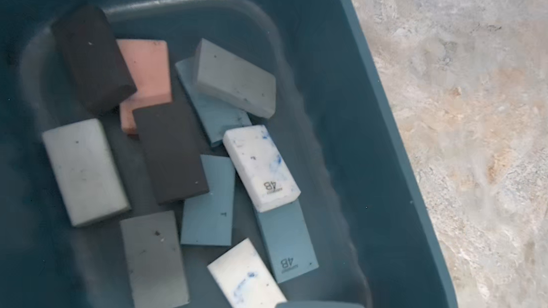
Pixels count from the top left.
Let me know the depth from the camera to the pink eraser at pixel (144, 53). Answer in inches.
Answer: 7 in
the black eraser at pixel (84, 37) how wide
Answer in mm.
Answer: 25 mm
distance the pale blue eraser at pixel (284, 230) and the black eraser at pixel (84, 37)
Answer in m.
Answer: 0.13 m
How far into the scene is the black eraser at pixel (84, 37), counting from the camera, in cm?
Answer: 16 cm
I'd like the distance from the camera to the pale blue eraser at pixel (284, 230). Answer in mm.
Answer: 183 mm
